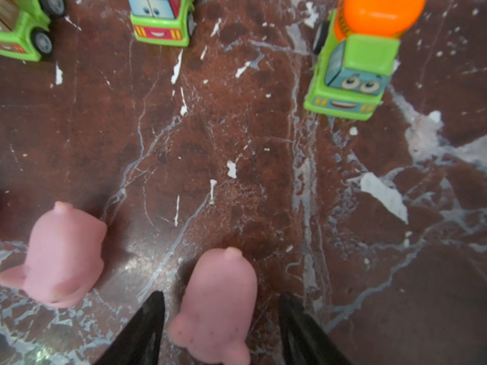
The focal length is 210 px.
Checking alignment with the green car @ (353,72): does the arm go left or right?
right
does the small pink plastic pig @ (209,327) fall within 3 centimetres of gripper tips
yes
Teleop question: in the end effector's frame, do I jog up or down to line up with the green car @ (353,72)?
up
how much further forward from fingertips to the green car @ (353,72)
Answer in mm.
about 25 millimetres
